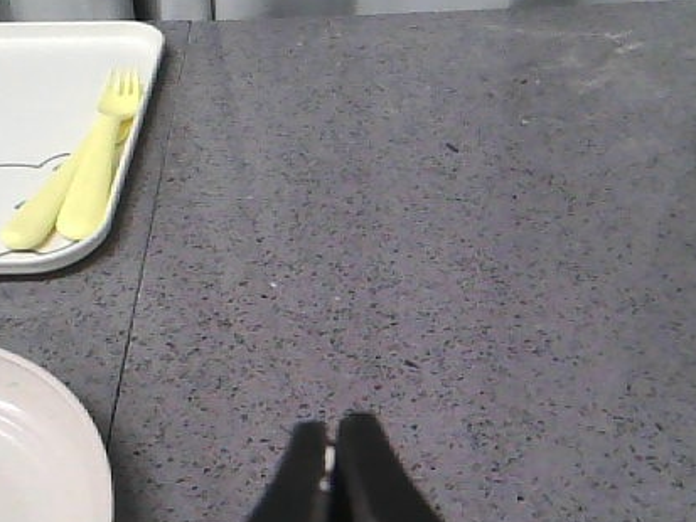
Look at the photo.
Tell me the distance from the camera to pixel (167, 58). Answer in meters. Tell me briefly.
Roughly 0.578 m from the viewpoint.
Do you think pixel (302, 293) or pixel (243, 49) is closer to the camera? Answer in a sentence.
The closer one is pixel (302, 293).
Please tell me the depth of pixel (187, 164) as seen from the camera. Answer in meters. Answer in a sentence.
It's roughly 0.476 m from the lens.
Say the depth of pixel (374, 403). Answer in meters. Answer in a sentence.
The camera is 0.340 m from pixel (374, 403).
